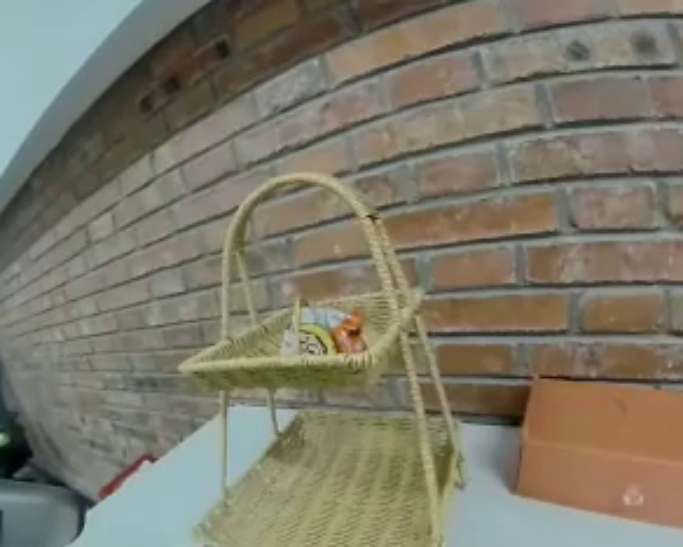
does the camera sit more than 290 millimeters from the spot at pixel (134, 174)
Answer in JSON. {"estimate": true}
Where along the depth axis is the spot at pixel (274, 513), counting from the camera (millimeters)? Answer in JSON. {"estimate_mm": 320}
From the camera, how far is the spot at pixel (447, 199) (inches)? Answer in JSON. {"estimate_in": 18.9}
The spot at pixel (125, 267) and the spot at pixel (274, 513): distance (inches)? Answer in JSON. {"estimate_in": 25.7}
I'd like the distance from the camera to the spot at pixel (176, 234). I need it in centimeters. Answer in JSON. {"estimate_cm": 64.3}
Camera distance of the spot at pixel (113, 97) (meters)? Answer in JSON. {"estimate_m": 0.633}
